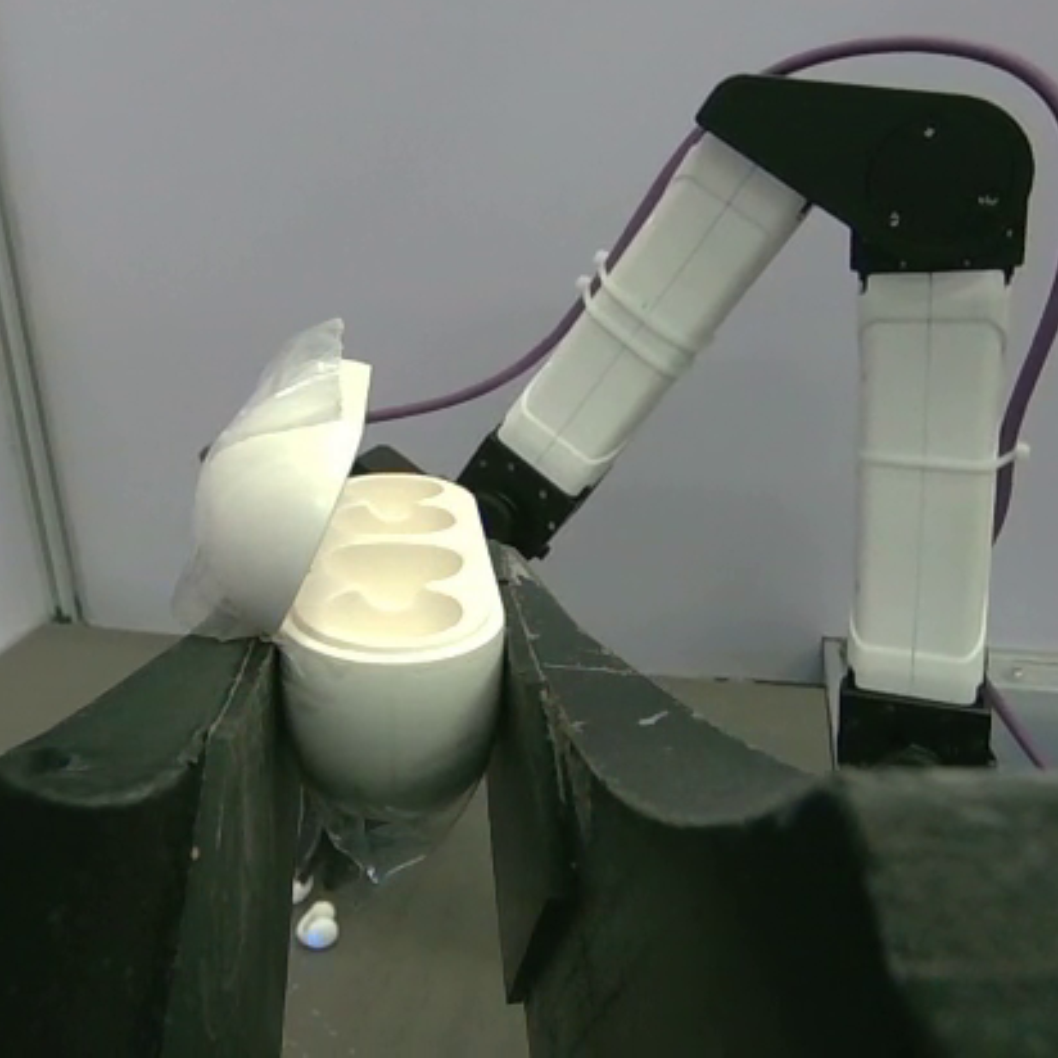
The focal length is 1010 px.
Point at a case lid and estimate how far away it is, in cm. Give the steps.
Pixel: (276, 473)
Endpoints: (209, 455), (336, 504)
Apparent span = √((336 − 209)² + (504 − 455)²) = 136 px
Physical span ≈ 1.4 cm
Depth = focal length × physical span / apparent span = 1010 × 1.4 / 136 = 10.4 cm
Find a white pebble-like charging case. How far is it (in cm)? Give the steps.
Pixel: (365, 576)
Endpoints: (287, 429), (466, 790)
Apparent span = √((466 − 287)² + (790 − 429)²) = 403 px
Physical span ≈ 4.2 cm
Depth = focal length × physical span / apparent span = 1010 × 4.2 / 403 = 10.5 cm
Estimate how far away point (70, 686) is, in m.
0.855
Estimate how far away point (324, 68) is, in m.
0.799
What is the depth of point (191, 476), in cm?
95.6
